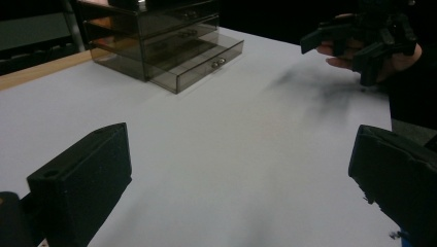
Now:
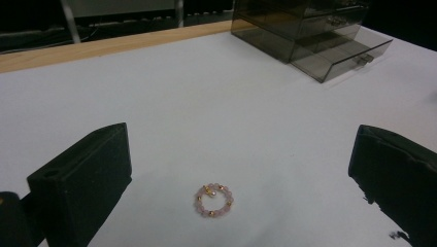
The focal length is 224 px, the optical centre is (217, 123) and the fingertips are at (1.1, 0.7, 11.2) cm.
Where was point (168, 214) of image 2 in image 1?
out of view
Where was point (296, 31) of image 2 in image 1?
[140, 53]
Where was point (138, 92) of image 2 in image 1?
out of view
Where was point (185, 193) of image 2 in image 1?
out of view
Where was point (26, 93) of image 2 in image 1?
out of view
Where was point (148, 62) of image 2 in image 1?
out of view
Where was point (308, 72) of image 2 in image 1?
[165, 86]
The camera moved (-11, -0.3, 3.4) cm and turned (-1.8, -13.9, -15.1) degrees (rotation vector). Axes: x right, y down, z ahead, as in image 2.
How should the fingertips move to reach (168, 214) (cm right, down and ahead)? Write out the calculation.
Match in image 1: out of view, so can't triangulate
Estimated depth ≈ 14.9 cm
Right of the camera = (x - centre x) * depth / focal length = (168 - 217) * 14.9 / 224 = -3.3 cm
Down from the camera = (y - centre y) * depth / focal length = (214 - 123) * 14.9 / 224 = 6.1 cm
From the fingertips = (right, down, depth) - fingertips = (-3.3, 6.1, 14.9) - (1.1, 0.7, 11.2) = (-4.4, 5.4, 3.7) cm
Between the fingers? no
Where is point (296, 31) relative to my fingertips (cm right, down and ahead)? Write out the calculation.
Match in image 1: (140, 53)
Lens distortion: small
Corrected for the turn = (140, 53) rotated by (1.8, 13.9, 15.1) degrees = (217, 38)
Shift in x = 217 - 296 = -79 px
Pixels from centre = 217 - 217 = 0 px
Depth = (focal length * move right - pixels from centre * move ahead) / shift = (224 * (-11) - 0 * 3.4) / (-79) = (-2464 - 0) / (-79) = -2464 / (-79) = 31.2 cm
Right of the camera = (x - centre x) * depth / focal length = (296 - 217) * 31.2 / 224 = 11.0 cm
Down from the camera = (y - centre y) * depth / focal length = (31 - 123) * 31.2 / 224 = -12.8 cm
From the fingertips = (right, down, depth) - fingertips = (11.0, -12.8, 31.2) - (1.1, 0.7, 11.2) = (9.9, -13.5, 20.0) cm
Between the fingers? no
